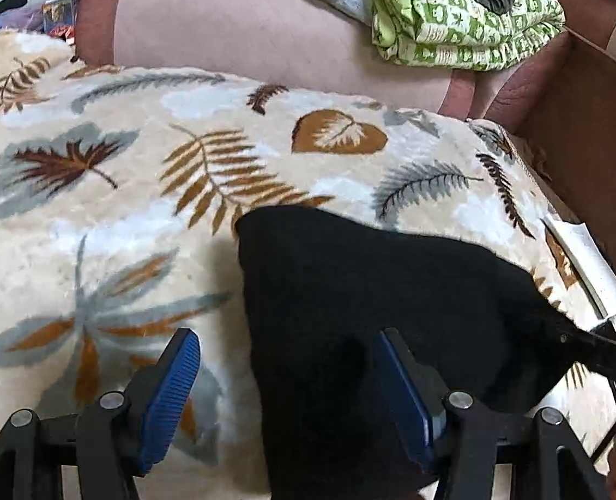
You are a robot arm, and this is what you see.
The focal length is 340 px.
Which is further off, pixel [246, 376] or pixel [517, 127]? Format: JSON

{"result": "pixel [517, 127]"}

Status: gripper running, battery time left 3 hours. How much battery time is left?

3 hours

how far is the spot near [349, 290] from pixel [78, 494] in real life
[metres] Format: JSON

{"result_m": 0.180}

Between the folded green-and-white patterned cloth near [460, 20] and the cream blanket near [58, 228], which is nearer the lens? Format: JSON

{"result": "cream blanket"}

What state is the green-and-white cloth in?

Folded up

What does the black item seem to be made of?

It seems to be made of soft fabric.

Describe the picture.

A black cloth item lies on a cream, leaf-patterned blanket in front of a gripper, with a pinkish cushioned surface and a green-and-white cloth behind.

